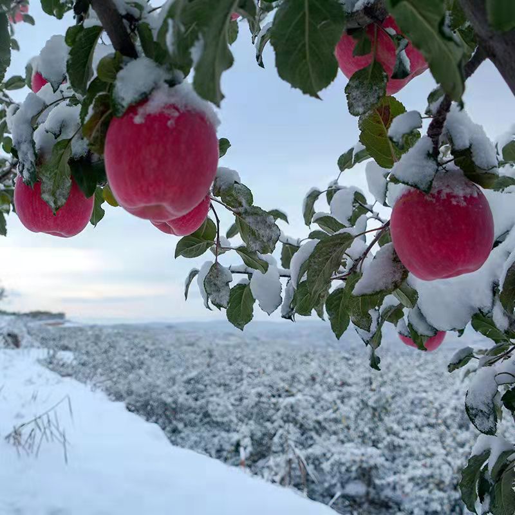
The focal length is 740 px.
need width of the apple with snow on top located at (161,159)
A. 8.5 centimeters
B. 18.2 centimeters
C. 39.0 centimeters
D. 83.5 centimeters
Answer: A. 8.5 centimeters
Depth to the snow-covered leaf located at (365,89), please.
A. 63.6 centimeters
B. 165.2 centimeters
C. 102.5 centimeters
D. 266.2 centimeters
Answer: A. 63.6 centimeters
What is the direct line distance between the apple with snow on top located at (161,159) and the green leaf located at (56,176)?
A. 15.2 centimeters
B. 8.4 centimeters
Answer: A. 15.2 centimeters
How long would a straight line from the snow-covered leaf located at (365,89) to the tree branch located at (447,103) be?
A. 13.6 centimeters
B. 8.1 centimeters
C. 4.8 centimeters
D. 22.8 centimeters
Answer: B. 8.1 centimeters
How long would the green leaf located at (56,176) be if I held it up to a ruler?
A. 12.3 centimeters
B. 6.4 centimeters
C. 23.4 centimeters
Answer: B. 6.4 centimeters
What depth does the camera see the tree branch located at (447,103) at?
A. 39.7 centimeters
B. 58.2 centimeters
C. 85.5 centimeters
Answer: B. 58.2 centimeters
